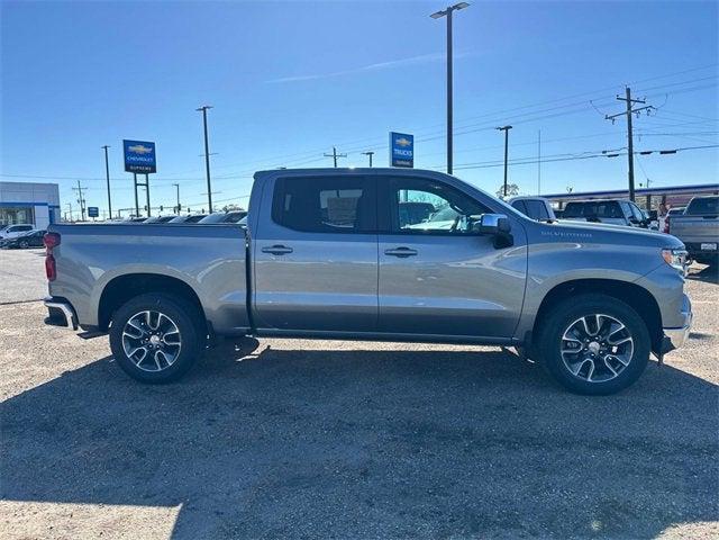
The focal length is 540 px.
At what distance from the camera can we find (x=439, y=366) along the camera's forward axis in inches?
218

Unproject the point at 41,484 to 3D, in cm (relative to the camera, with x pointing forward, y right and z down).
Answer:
(331, -197, 132)

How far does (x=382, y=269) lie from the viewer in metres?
4.66

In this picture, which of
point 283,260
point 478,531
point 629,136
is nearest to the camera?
point 478,531

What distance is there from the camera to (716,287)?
11.0 m

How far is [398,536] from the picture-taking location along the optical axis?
2.74 metres

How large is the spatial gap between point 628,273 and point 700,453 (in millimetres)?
1485

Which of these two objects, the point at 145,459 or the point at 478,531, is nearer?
the point at 478,531

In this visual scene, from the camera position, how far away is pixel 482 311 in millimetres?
4621

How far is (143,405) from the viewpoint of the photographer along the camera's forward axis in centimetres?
456

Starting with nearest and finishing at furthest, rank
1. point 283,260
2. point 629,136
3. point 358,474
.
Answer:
point 358,474 < point 283,260 < point 629,136

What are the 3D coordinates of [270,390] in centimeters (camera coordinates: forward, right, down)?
(488, -81, 110)

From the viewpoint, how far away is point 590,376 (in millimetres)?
4633

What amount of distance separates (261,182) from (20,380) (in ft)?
10.0

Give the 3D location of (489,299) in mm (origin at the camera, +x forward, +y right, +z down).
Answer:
(4609, 1117, 256)

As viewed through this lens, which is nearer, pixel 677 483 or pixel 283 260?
pixel 677 483

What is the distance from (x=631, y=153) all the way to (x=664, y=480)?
117 feet

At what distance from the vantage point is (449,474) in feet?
11.0

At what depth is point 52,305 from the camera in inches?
201

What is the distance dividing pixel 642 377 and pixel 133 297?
5012 mm

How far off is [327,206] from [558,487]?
9.57 feet

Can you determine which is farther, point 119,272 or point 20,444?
point 119,272

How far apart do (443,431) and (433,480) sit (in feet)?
2.35
